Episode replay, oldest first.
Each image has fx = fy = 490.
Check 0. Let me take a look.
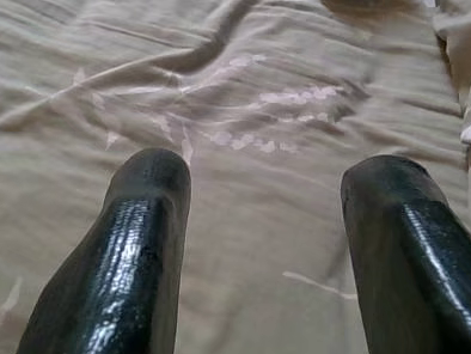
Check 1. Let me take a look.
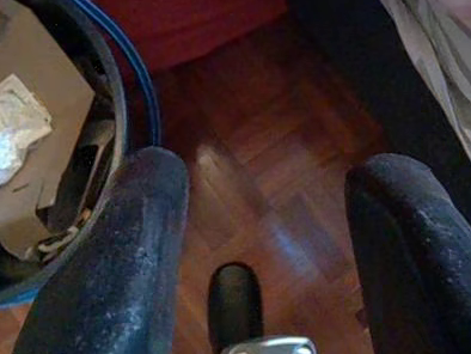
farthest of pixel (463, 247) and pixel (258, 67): Pixel (258, 67).
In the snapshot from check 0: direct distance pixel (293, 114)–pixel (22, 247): 21.7 centimeters.
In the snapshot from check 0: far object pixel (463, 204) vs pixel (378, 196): Pixel (463, 204).
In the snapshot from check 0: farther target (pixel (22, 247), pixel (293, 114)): Pixel (293, 114).
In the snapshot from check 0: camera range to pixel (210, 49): 41.8 centimeters.
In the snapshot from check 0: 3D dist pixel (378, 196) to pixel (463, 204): 27.6 centimeters.
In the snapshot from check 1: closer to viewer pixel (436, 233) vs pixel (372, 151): Pixel (436, 233).
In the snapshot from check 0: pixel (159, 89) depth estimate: 38.0 centimeters.
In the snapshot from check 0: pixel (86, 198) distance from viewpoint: 31.0 centimeters.
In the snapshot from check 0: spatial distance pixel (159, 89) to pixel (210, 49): 6.9 centimeters.
